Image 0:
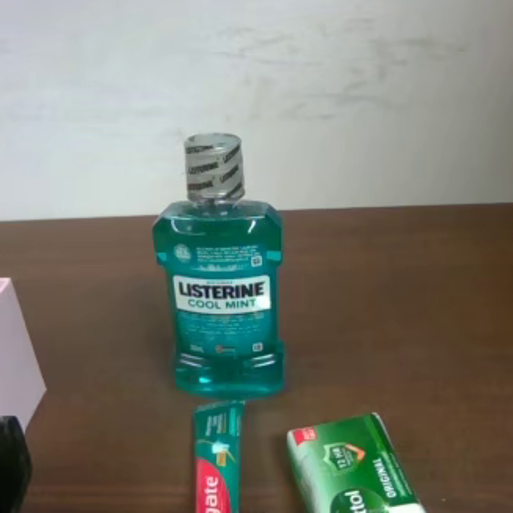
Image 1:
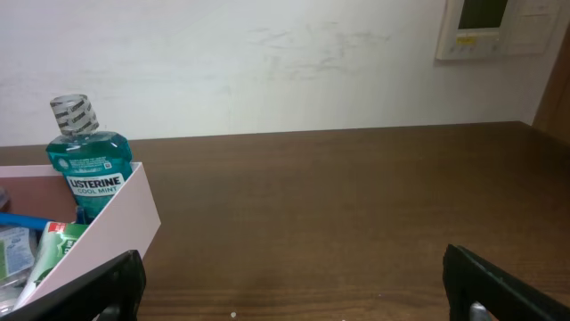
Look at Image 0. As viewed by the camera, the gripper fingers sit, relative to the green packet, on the left.
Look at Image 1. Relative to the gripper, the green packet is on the left.
